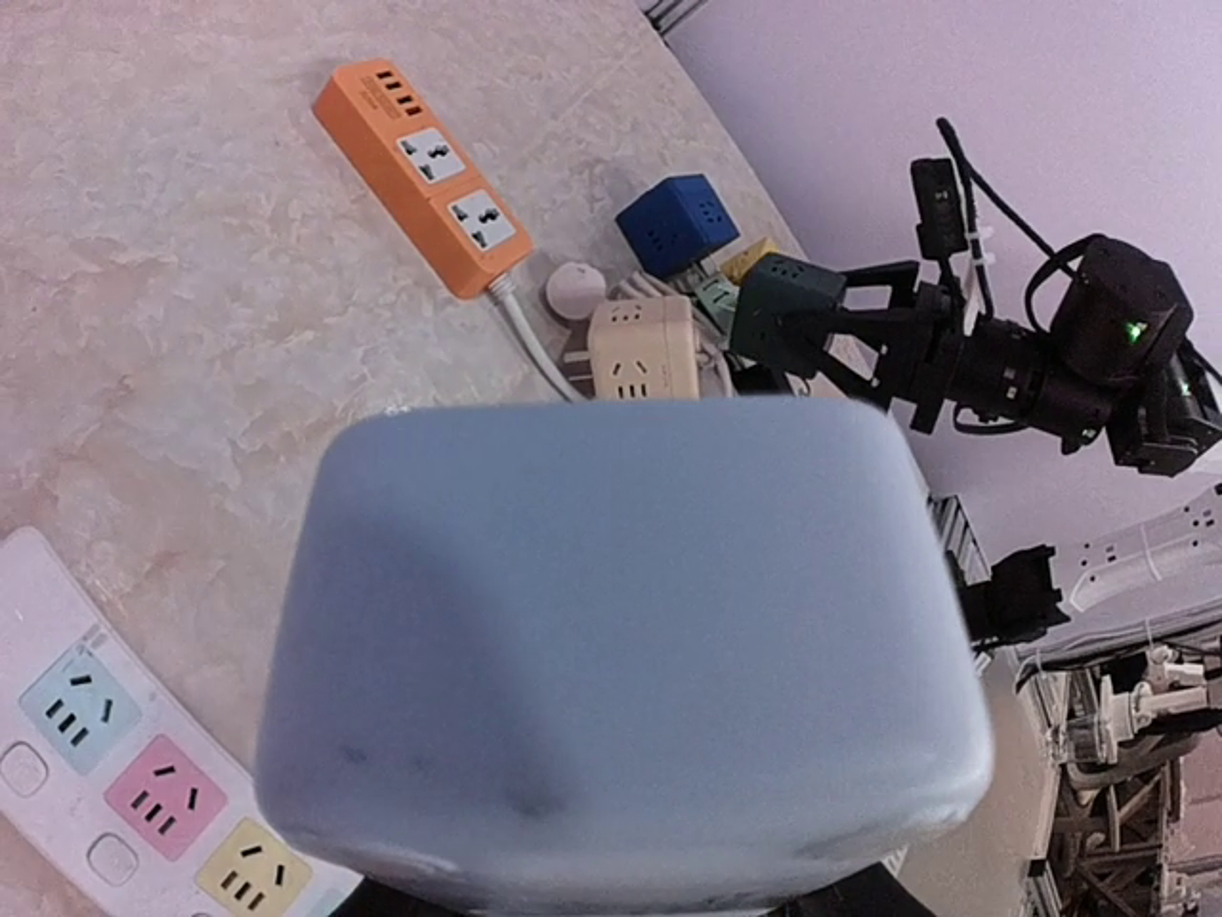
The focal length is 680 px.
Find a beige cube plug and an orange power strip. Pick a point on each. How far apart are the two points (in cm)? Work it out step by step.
Beige cube plug: pixel (642, 339), depth ≈ 35.9 cm
Orange power strip: pixel (401, 148), depth ≈ 33.3 cm
Offset in the image plane ≈ 17.0 cm
Depth offset = 35.9 - 33.3 = 2.6 cm
Straight-line distance = sqrt(offset in the image plane^2 + depth offset^2) = sqrt(17.0^2 + 2.6^2) = 17.2 cm
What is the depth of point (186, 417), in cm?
24.7
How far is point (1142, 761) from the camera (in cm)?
171.7
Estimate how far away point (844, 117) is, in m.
0.69
